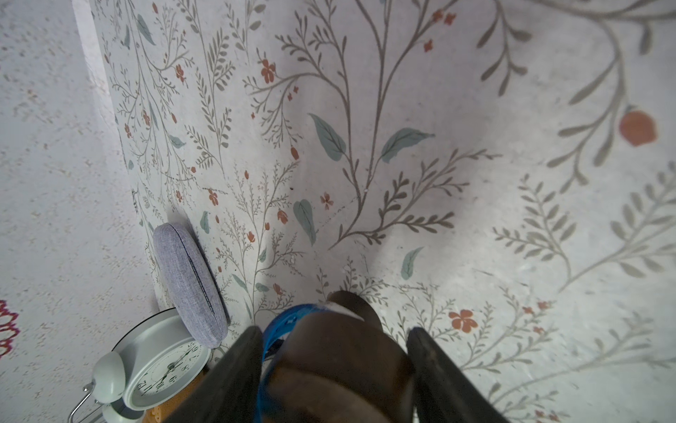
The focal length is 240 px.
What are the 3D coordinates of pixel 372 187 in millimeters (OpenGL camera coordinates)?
(22, 11, -136)

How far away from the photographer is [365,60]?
11.7 cm

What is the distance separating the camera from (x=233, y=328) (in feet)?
1.057

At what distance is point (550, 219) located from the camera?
9.6cm

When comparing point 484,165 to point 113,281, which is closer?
point 484,165

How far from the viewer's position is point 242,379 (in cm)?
7.6

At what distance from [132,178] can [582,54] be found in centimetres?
49.6

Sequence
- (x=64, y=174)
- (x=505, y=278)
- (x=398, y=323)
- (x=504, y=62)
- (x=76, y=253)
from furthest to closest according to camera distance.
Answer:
(x=76, y=253) → (x=64, y=174) → (x=398, y=323) → (x=505, y=278) → (x=504, y=62)

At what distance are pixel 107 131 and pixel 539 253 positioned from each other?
1.712ft

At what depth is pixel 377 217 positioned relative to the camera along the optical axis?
14.1 cm

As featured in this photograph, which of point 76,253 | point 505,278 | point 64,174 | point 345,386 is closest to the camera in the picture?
point 345,386

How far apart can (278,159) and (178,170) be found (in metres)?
0.169

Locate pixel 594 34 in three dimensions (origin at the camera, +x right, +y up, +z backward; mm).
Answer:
(83, 52, -75)

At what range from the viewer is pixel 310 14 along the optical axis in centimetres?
12.6

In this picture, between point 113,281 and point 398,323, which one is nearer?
point 398,323

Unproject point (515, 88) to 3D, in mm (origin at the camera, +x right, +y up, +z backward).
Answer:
(69, 42, -90)

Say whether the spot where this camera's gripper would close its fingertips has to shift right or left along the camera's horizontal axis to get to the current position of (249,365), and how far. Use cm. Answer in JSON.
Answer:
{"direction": "left", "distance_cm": 3.0}

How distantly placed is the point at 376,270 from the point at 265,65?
14.4 centimetres

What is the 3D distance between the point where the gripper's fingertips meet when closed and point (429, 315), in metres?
0.073

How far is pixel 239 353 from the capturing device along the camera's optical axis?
0.253 feet

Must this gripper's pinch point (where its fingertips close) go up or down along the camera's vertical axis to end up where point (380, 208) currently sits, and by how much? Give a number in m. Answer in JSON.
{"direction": "up", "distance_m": 0.050}

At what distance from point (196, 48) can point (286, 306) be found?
0.221m

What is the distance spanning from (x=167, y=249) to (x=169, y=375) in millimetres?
189

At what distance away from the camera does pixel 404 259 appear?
13.9cm

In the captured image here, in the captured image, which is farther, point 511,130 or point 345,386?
point 511,130

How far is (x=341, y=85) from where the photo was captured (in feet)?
0.421

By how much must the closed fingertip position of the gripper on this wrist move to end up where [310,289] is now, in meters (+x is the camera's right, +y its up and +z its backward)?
(-0.021, -0.014, -0.104)
